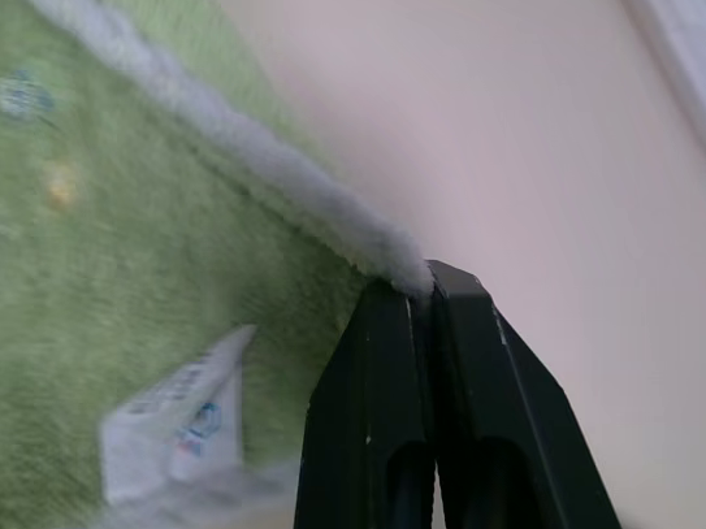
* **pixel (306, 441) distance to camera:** 6 cm
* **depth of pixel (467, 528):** 6 cm
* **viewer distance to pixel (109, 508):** 10 cm
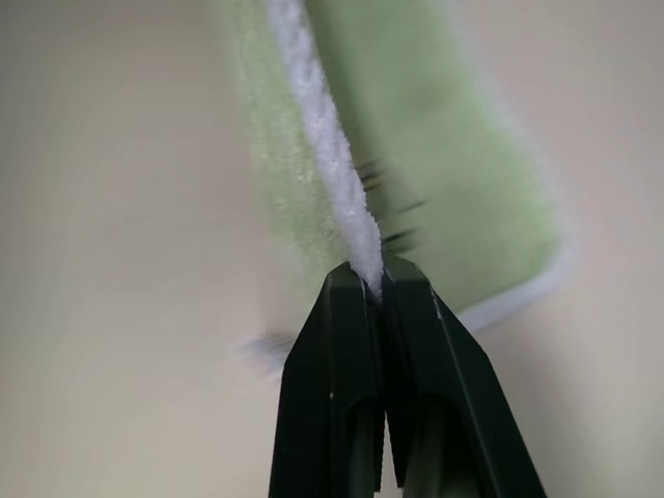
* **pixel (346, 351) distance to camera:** 6 cm
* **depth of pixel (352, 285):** 8 cm
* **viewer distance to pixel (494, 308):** 18 cm
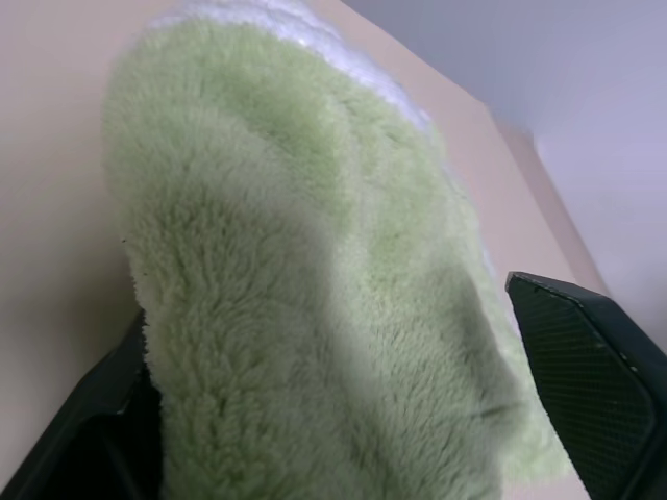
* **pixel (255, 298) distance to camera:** 6 cm
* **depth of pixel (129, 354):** 6 cm
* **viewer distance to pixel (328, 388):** 7 cm
